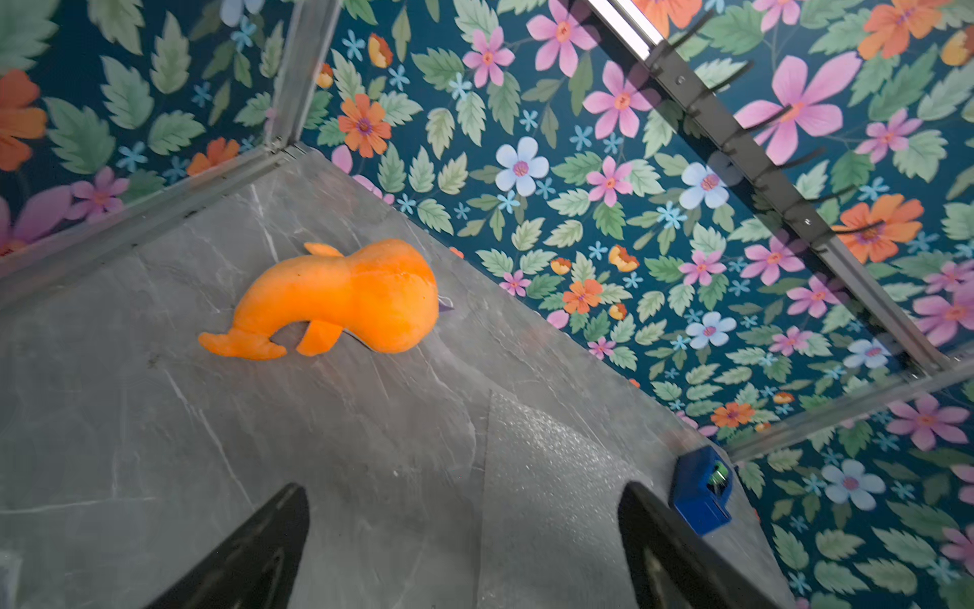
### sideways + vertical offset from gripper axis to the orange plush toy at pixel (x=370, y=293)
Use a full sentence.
The in-plane displacement from the gripper axis to the orange plush toy at pixel (x=370, y=293) amounts to 0.100 m left and 0.054 m down.

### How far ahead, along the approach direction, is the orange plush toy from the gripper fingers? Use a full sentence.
The axial distance from the jaws to the orange plush toy is 0.247 m.

